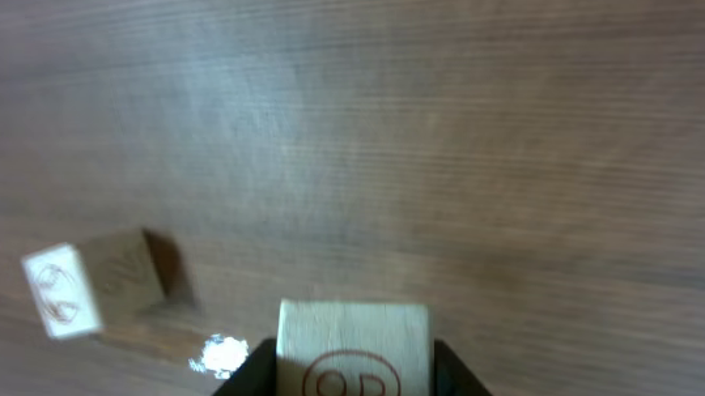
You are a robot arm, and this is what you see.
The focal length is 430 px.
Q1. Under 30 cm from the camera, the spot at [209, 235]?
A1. yes

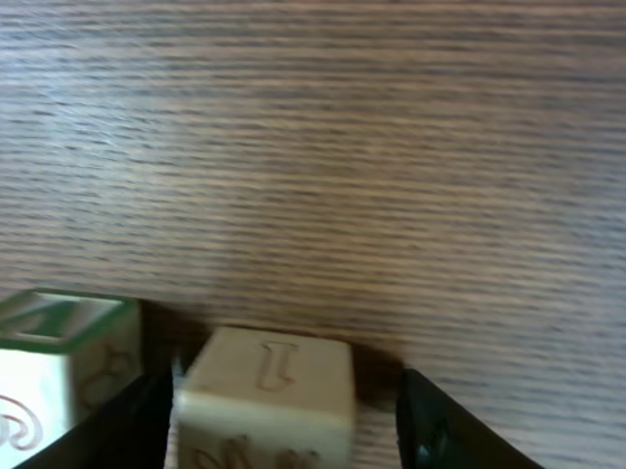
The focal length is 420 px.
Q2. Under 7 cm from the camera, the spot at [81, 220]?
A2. no

